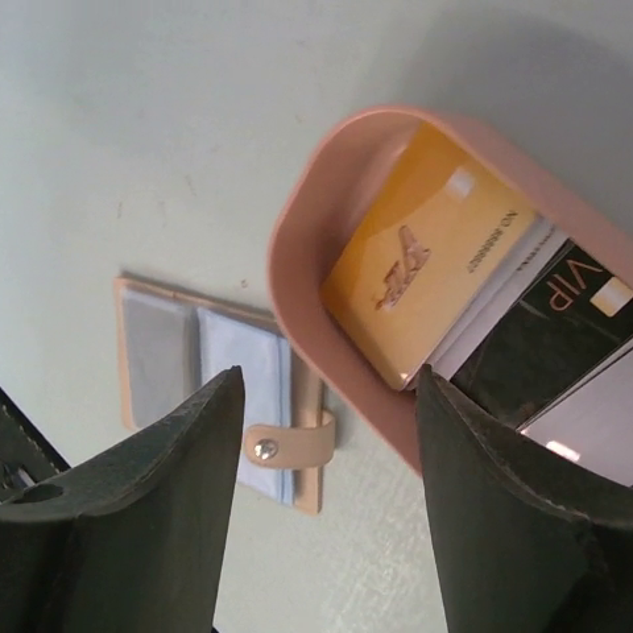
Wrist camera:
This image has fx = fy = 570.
1. With the black card lettered VIP as the goal, is the required motion of the yellow plastic card to the left or to the right in the image?
right
2. Does the peach-pink oval plastic tray at 298,264 have to be pushed rightward to align with the gripper, assuming the gripper remains in place?
yep
